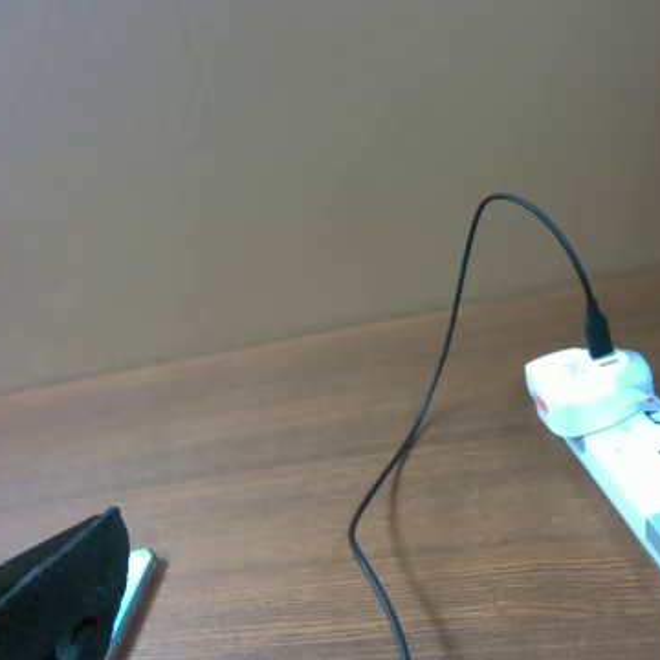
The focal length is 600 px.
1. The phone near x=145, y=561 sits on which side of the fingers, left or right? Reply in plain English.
Measured against the claw, the phone near x=145, y=561 lies left.
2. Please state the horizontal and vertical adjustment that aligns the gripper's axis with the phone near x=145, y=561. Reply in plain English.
It's 17.1 cm to the left and 21.8 cm down.
